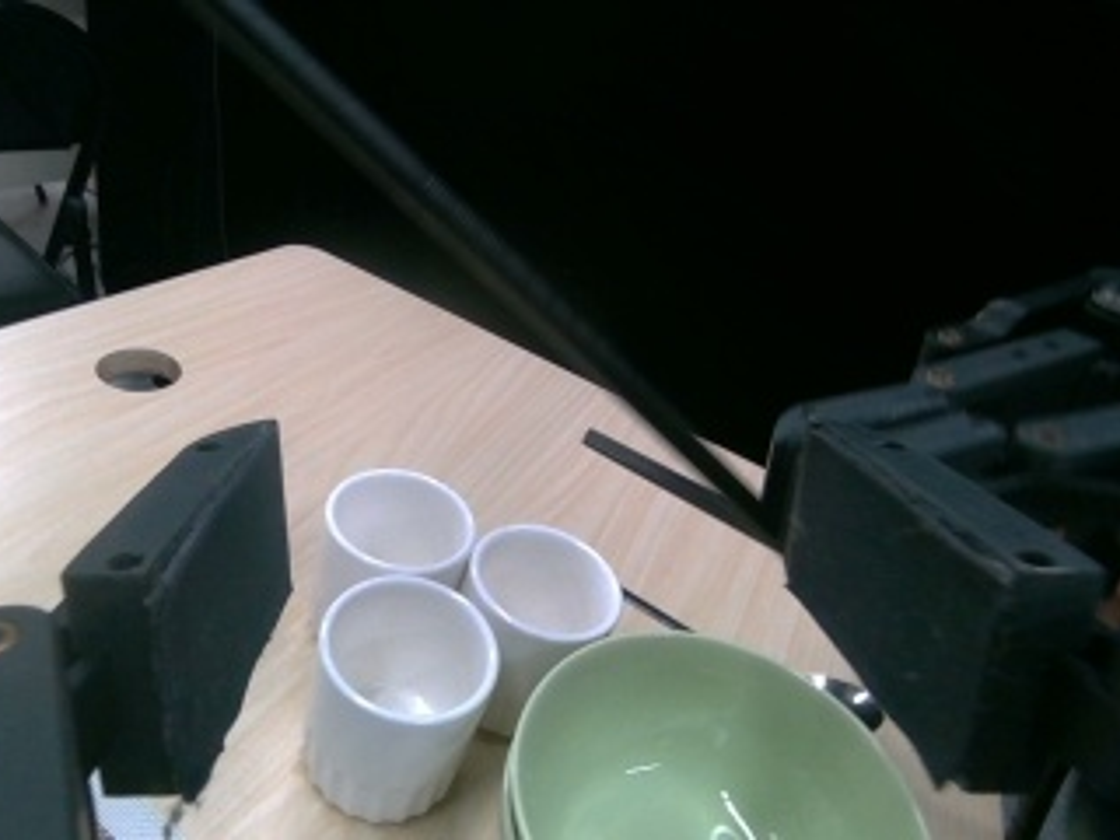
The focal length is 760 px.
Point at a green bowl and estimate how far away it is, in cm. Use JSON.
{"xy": [687, 750], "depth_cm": 28.1}
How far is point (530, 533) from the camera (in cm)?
32.9
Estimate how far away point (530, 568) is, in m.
0.33
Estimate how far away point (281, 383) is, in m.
0.50
